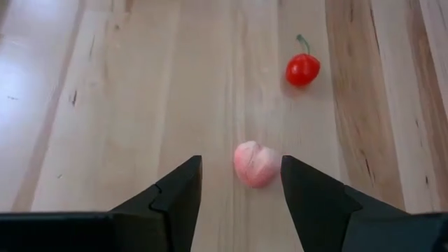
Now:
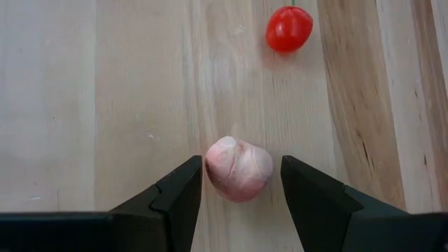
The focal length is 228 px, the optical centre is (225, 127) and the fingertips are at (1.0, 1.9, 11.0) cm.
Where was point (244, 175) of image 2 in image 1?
[260, 164]
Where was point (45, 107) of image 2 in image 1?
[134, 115]
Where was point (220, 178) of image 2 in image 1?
[242, 166]
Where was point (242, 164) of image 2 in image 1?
[259, 156]
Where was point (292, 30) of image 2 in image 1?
[304, 69]
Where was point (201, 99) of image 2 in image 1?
[236, 116]
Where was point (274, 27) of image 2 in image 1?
[290, 67]
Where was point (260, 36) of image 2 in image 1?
[282, 73]
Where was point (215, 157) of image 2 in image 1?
[241, 151]
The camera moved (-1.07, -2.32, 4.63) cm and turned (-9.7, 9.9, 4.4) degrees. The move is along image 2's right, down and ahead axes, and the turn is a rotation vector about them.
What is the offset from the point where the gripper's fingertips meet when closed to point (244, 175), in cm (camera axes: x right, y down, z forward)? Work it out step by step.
Same point in image 1: (260, 164)
Lens distortion: small
Corrected for the turn = (260, 164) rotated by (9.7, -9.9, -4.4) degrees = (221, 124)
Shift in y = 124 - 175 = -51 px
Pixels from centre = 124 - 127 = -3 px
Depth = (focal length * move down - pixels from centre * move ahead) / shift = (228 * (-2.32) - (-3) * 4.63) / (-51) = (-528.96 - (-13.89)) / (-51) = -515.07 / (-51) = 10.1 cm
Right of the camera = (x - centre x) * depth / focal length = (244 - 225) * 10.1 / 228 = 0.8 cm
Down from the camera = (y - centre y) * depth / focal length = (175 - 127) * 10.1 / 228 = 2.1 cm
From the fingertips = (right, down, depth) - fingertips = (0.8, 2.1, 10.1) - (1.0, 1.9, 11.0) = (-0.2, 0.2, -0.9) cm
Between the fingers? yes
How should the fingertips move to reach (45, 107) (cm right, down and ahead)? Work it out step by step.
Same point in image 1: (134, 115)
Lens distortion: small
Corrected for the turn = (134, 115) rotated by (9.7, -9.9, -4.4) degrees = (79, 82)
Shift in x = 79 - 45 = 34 px
Pixels from centre = 79 - 225 = -146 px
Depth = (focal length * move right - pixels from centre * move ahead) / shift = (228 * (-1.07) - (-146) * 4.63) / 34 = (-243.96 - (-675.98)) / 34 = 432.02 / 34 = 12.7 cm
Right of the camera ≈ -10.2 cm
Down from the camera ≈ -1.2 cm
From the fingertips = (right, down, depth) - fingertips = (-10.2, -1.2, 12.7) - (1.0, 1.9, 11.0) = (-11.2, -3.1, 1.7) cm
Between the fingers? no
